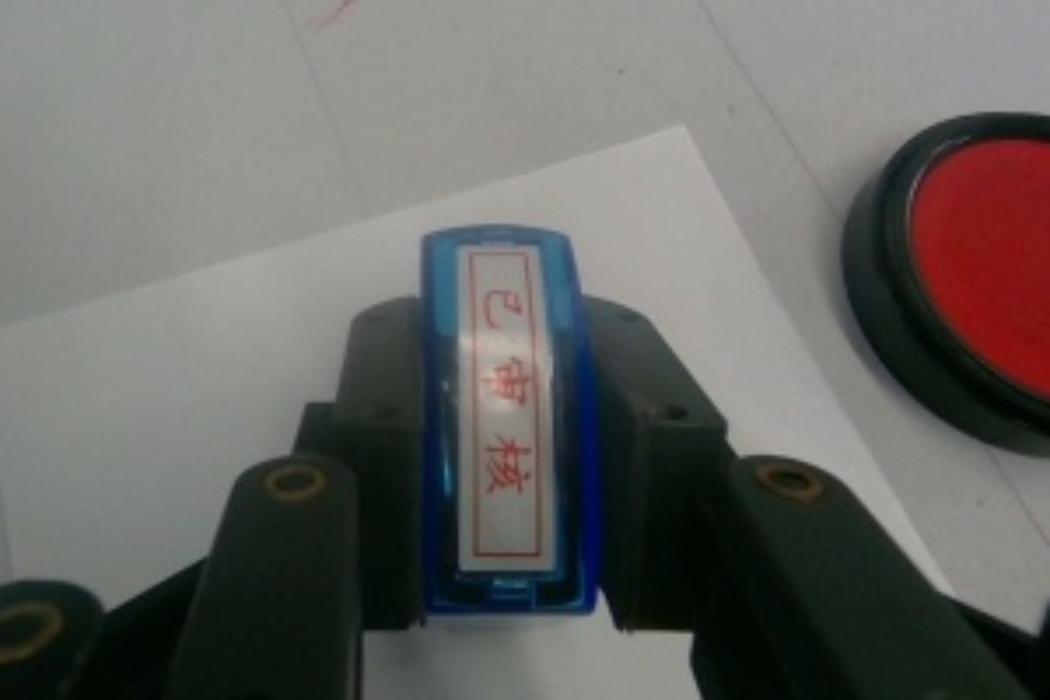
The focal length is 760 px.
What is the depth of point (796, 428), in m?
0.141
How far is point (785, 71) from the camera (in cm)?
17.1
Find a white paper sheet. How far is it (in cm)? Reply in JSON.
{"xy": [152, 383], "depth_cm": 14.0}
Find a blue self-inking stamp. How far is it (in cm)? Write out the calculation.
Position in the image: (512, 530)
Edge pixels: (511, 229), (511, 610)
Size in pixels = 610 − 229 = 381 px
True size ≈ 4.7 cm
Depth = focal length × true size / size in pixels = 760 × 4.7 / 381 = 9.4 cm
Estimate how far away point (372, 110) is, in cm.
16.4
